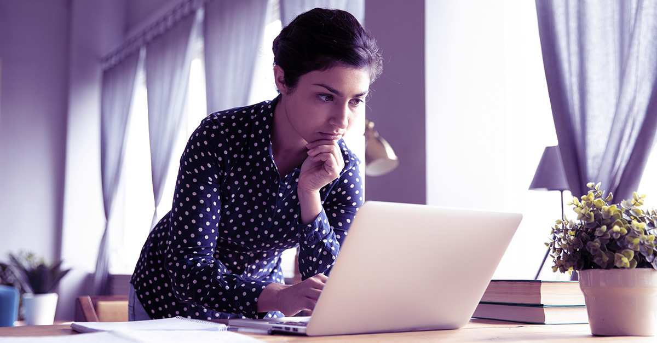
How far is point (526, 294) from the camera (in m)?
1.077
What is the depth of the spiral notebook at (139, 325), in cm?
86.1
